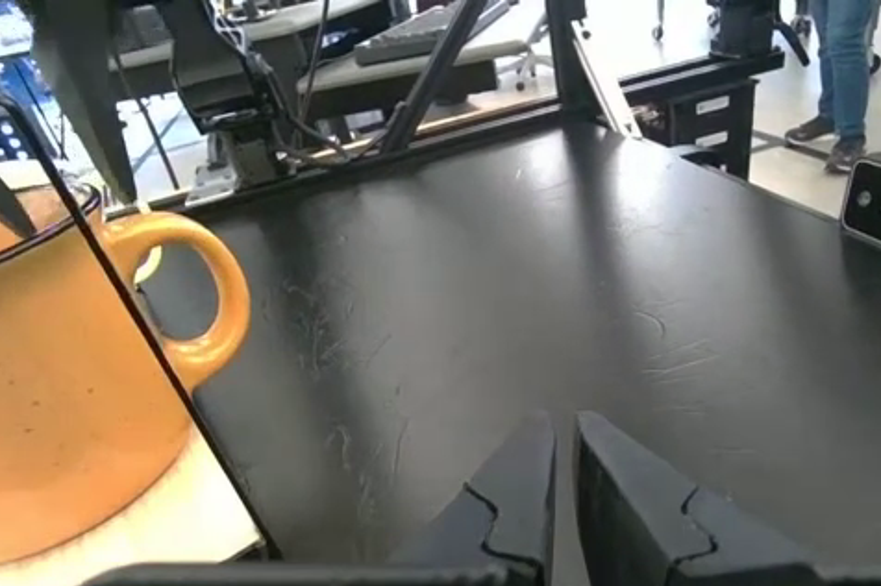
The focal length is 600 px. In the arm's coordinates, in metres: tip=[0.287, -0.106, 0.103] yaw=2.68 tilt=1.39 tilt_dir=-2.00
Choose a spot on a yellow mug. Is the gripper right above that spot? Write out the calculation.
Yellow mug: pixel (49, 413)
Going straight down, the gripper lands: below the picture
Offset right in the picture ≈ -0.165 m
Offset up in the picture ≈ 0.067 m
Picture right, in the arm's axes = (cos(yaw), sin(yaw)) = (cos(2.68), sin(2.68)) = (-0.895, 0.445)
Picture up, in the arm's axes = (-sin(yaw), cos(yaw)) = (-0.445, -0.895)
Move = offset right × picture right + offset up × picture up = -0.165 × (-0.895, 0.445) + 0.067 × (-0.445, -0.895) = (0.118, -0.133) m
New position = tip + move = (0.287, -0.106) + (0.118, -0.133) = (0.405, -0.239) m
Length of the move = √(0.118² + (-0.133)²) = 0.178 m
Lined up (within 0.02 m)? 0.178 ≥ 0.02, so no
